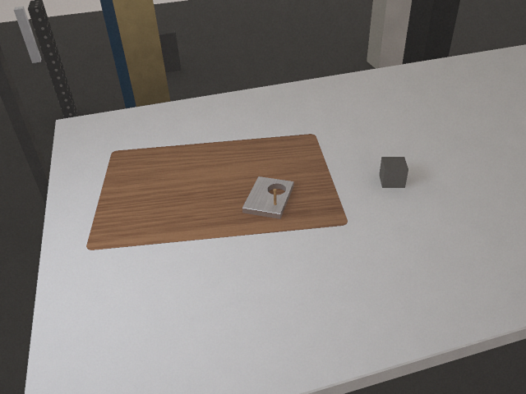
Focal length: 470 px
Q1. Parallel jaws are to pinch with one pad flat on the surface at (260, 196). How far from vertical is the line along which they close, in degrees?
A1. 0 degrees

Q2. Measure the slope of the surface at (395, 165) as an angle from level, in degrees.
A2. 1 degree

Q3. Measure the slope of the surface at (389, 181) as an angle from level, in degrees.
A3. 90 degrees

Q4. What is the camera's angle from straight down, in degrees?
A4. 52 degrees

